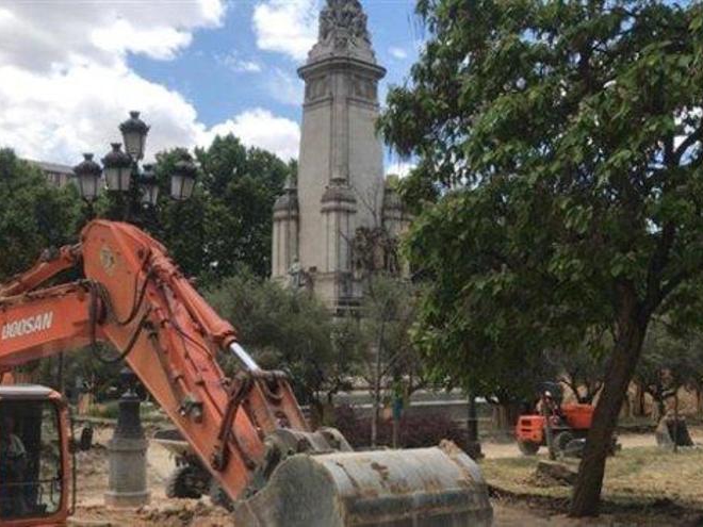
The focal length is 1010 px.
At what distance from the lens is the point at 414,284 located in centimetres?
2562

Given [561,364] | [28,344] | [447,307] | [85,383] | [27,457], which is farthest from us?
[85,383]

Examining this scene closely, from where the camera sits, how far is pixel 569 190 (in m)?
11.2

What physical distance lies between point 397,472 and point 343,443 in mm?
400

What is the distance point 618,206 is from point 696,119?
64.2 inches

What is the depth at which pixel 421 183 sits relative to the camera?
14035 millimetres

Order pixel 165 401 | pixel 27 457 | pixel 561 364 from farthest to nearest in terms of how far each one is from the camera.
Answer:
pixel 561 364, pixel 27 457, pixel 165 401

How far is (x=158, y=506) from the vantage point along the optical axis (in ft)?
52.6

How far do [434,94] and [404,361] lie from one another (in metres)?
12.3

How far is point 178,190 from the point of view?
559 inches

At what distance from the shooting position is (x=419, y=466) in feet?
19.0

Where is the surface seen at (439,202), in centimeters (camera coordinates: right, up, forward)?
(109, 75, 1247)

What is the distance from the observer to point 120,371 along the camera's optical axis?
648 inches

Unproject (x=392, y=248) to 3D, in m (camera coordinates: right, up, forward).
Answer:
(1.25, 0.46, 30.79)

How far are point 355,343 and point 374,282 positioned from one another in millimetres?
2625

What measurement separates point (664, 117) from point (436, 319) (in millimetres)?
4795

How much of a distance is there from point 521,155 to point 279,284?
22683mm

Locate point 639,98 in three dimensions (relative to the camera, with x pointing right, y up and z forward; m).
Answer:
(2.90, 1.66, 10.15)

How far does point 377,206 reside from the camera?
140 feet

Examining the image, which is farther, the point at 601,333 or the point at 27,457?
the point at 601,333

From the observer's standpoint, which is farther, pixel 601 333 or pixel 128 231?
pixel 601 333

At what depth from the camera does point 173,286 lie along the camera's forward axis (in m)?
7.05

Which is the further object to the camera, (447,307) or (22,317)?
(447,307)
